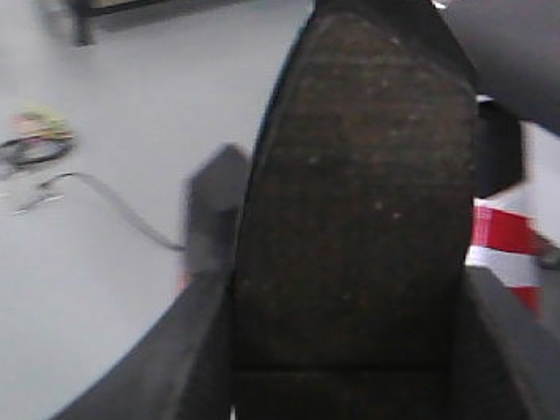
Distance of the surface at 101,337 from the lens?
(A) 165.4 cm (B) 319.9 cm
(A) 165.4 cm
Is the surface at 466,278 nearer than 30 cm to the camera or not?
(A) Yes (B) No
(A) Yes
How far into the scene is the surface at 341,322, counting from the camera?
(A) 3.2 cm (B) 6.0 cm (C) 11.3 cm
(C) 11.3 cm
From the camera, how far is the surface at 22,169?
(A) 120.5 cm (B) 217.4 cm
(B) 217.4 cm
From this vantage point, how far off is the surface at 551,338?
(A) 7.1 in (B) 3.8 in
(B) 3.8 in
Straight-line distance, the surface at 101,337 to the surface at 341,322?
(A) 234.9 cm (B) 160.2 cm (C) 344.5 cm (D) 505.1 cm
(B) 160.2 cm
